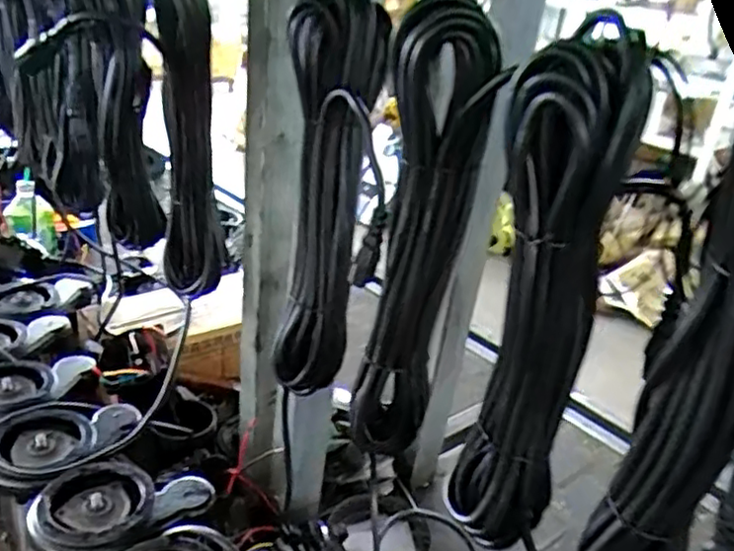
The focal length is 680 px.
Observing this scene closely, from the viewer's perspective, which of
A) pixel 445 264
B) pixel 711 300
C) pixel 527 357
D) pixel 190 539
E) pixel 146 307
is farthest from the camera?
pixel 146 307

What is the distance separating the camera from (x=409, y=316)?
52.6 centimetres

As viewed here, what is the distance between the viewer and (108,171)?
844 millimetres

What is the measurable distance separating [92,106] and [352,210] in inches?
17.45

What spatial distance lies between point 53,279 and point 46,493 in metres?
0.48

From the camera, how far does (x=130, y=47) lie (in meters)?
0.74

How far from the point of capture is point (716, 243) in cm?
32.5

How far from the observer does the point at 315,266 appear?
615 millimetres

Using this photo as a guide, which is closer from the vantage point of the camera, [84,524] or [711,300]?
[711,300]

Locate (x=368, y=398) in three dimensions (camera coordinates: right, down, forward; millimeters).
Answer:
(2, 101, 552)

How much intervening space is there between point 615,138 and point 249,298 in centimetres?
49.4

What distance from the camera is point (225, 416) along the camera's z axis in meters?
1.05

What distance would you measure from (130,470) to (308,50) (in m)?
0.46

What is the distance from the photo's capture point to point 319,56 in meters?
0.54

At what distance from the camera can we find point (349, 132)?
557 mm

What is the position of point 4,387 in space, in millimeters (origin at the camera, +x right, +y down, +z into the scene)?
(-439, 136, 806)

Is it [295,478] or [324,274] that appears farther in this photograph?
[295,478]

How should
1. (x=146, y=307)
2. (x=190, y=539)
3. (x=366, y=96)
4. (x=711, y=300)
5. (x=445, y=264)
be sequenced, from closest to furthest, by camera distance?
(x=711, y=300) < (x=445, y=264) < (x=366, y=96) < (x=190, y=539) < (x=146, y=307)

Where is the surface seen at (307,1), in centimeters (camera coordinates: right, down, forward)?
(-4.6, -21.1, 52.1)

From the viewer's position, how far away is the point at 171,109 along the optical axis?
729 mm

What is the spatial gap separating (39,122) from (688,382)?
38.71 inches

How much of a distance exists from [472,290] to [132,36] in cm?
48.2

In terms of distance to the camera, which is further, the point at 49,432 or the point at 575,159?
the point at 49,432
